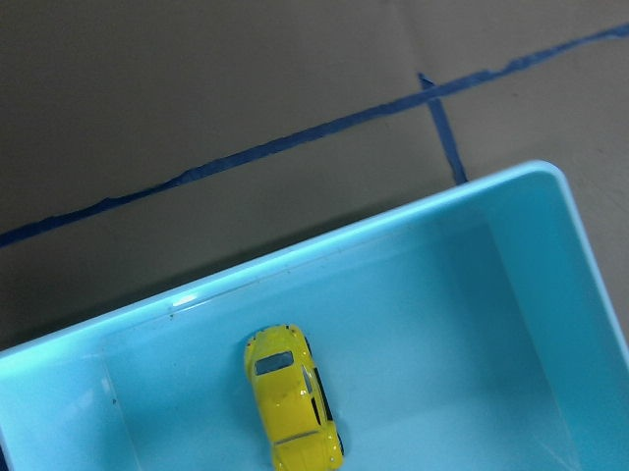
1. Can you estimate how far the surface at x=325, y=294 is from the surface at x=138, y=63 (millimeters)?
Approx. 230 millimeters.
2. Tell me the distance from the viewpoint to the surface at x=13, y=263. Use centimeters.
Approx. 34.9 centimeters.
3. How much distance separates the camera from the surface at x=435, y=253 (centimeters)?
Approx. 33.3 centimeters.
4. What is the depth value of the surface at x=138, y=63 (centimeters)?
Approx. 35.2 centimeters.
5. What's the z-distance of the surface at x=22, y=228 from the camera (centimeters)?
Approx. 35.0 centimeters.
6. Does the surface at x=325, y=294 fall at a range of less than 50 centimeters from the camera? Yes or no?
Yes.
